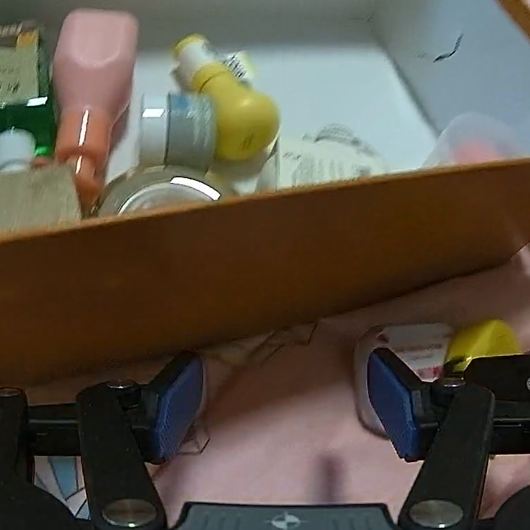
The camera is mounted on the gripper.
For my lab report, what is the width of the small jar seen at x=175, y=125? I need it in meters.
0.035 m.
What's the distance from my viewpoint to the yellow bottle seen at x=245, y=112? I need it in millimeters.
249 mm.
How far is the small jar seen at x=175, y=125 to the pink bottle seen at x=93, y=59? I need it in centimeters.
5.6 cm.
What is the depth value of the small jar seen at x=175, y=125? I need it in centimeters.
22.7 cm.
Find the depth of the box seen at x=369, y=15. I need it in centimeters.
37.0 cm.
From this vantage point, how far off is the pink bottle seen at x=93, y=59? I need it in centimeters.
22.9 cm.
